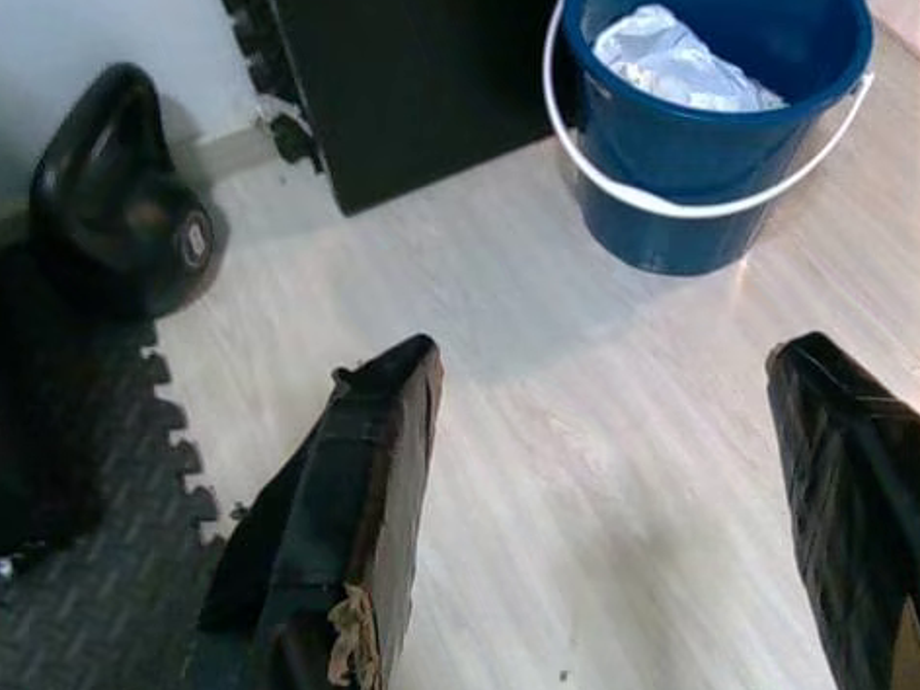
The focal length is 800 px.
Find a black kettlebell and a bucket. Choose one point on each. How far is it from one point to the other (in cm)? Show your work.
Black kettlebell: at (117, 201), depth: about 77.3 cm
Bucket: at (720, 84), depth: about 85.8 cm
Offset across the image: about 61.9 cm
Depth offset = 85.8 - 77.3 = 8.5 cm
Straight-line distance = sqrt(offset across the image^2 + depth offset^2) = sqrt(61.9^2 + 8.5^2) = 62.5 cm
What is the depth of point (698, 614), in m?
0.701
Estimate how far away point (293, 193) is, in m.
0.960
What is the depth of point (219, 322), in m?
0.864
